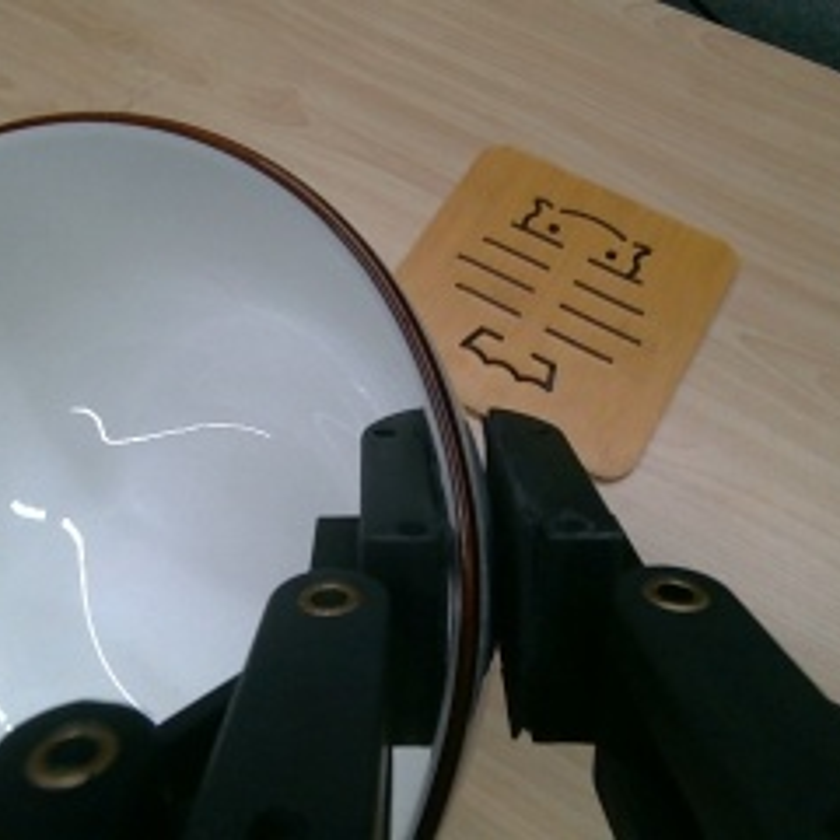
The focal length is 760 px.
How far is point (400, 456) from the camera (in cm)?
9.1
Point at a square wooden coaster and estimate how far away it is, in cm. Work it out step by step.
Position in the image: (572, 295)
Endpoints: (420, 234), (683, 372)
Size in pixels = sqrt((683 - 420)**2 + (372 - 234)**2) = 297 px
Physical size ~ 14.2 cm
Distance = focal length * physical size / size in pixels = 760 * 14.2 / 297 = 36.3 cm
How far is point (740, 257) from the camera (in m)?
0.372
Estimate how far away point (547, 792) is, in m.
0.282
